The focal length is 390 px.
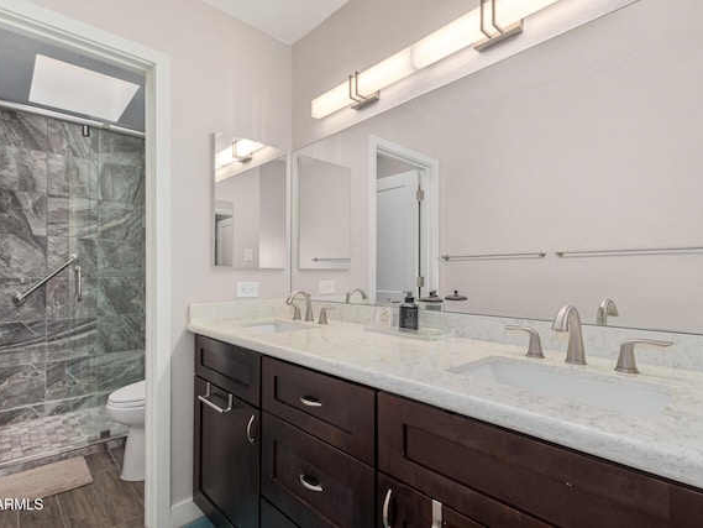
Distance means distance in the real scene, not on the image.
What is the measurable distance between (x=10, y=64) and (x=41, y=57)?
249 mm

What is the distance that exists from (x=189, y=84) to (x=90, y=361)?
8.12ft

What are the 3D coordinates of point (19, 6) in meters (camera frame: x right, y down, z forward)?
(-1.19, -0.92, 1.38)

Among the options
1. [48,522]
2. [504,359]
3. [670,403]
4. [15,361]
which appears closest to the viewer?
[670,403]

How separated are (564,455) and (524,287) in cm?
73

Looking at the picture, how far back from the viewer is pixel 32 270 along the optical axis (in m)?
2.88

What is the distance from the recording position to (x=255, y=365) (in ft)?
4.48

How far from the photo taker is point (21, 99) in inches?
106

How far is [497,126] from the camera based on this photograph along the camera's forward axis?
4.47 feet

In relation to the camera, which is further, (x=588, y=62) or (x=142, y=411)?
(x=142, y=411)

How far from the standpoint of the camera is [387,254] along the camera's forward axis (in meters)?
1.74

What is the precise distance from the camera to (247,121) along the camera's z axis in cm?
206

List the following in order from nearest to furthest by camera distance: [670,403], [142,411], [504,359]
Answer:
[670,403], [504,359], [142,411]

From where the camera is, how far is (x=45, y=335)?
2934 millimetres

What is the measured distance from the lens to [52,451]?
2.37 m

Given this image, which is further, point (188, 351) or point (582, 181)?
point (188, 351)

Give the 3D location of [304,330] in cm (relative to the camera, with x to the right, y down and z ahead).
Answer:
(-20, 29, 165)

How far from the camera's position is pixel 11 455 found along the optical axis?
2323 mm

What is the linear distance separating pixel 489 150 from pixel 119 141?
315 cm

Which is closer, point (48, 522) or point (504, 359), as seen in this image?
point (504, 359)

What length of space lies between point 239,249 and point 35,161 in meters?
2.10

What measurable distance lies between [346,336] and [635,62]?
4.02ft

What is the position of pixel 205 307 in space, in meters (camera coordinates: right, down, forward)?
(-0.70, 0.21, 1.84)
